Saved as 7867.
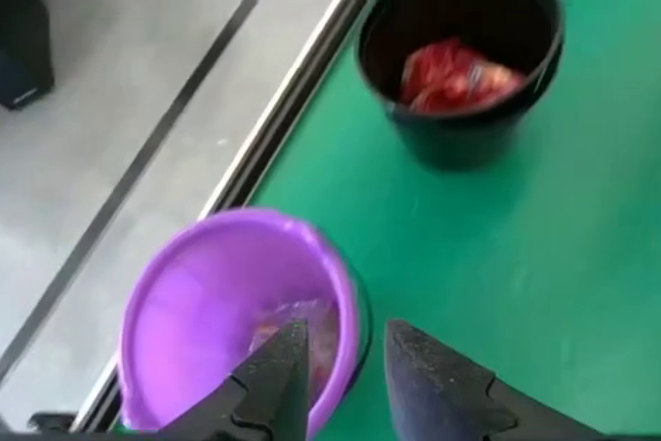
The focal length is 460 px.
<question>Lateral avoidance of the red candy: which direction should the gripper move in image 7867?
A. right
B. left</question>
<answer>B</answer>
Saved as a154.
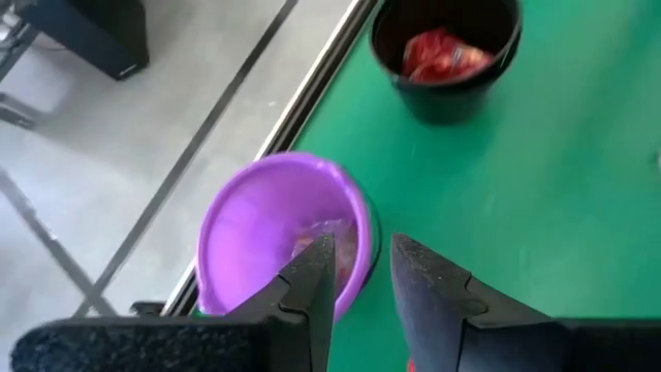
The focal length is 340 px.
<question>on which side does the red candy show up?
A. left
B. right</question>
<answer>B</answer>
